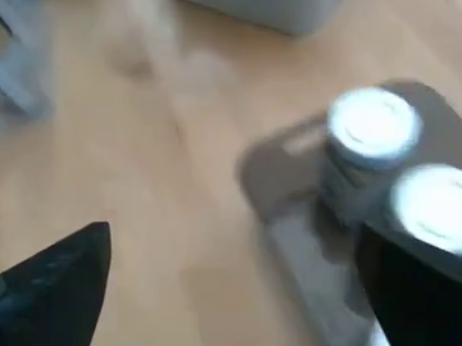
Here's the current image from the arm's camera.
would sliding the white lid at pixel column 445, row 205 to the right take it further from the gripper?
Yes
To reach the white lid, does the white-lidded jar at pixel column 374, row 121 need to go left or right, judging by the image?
Right
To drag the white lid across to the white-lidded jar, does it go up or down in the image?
Up
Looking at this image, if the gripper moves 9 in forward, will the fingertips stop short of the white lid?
No
